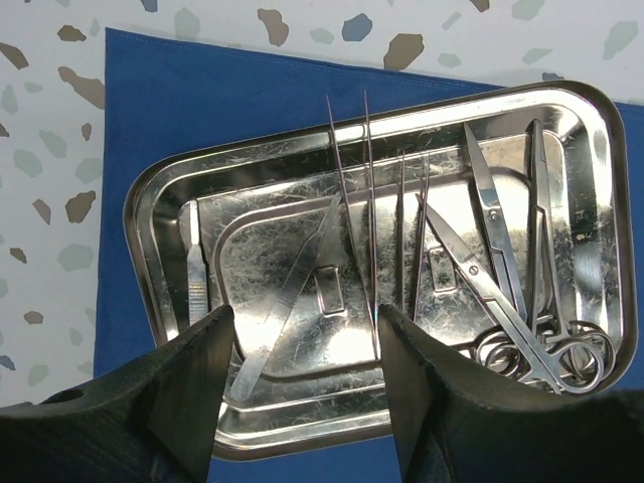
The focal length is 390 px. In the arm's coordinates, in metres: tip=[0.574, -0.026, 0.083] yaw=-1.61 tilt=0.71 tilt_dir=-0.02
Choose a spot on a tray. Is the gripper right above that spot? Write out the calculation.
Tray: at (265, 190)
Where the gripper would land: (312, 276)
Gap right in the image: about -0.024 m
Gap up in the image: about 0.045 m
Image right, in the arm's axes = (cos(yaw), sin(yaw)) = (cos(-1.61), sin(-1.61)) = (-0.039, -0.999)
Image up, in the arm's axes = (-sin(yaw), cos(yaw)) = (0.999, -0.039)
Move = gap right * image right + gap up * image up = -0.024 * (-0.039, -0.999) + 0.045 * (0.999, -0.039) = (0.046, 0.022) m
Target = tip + move = (0.574, -0.026) + (0.046, 0.022) = (0.620, -0.004) m
Length of the move = sqrt(0.046^2 + 0.022^2) = 0.051 m
Lined up (within 0.02 m)? 0.051 >= 0.02, so no
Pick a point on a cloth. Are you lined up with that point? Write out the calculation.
Cloth: at (177, 96)
Where the gripper would land: (312, 276)
Gap right in the image: about -0.067 m
Gap up in the image: about 0.090 m
Image right, in the arm's axes = (cos(yaw), sin(yaw)) = (cos(-1.61), sin(-1.61)) = (-0.039, -0.999)
Image up, in the arm's axes = (-sin(yaw), cos(yaw)) = (0.999, -0.039)
Move = gap right * image right + gap up * image up = -0.067 * (-0.039, -0.999) + 0.090 * (0.999, -0.039) = (0.093, 0.063) m
Target = tip + move = (0.574, -0.026) + (0.093, 0.063) = (0.667, 0.037) m
Length of the move = sqrt(0.093^2 + 0.063^2) = 0.112 m
Lined up (within 0.02 m)? 0.112 >= 0.02, so no
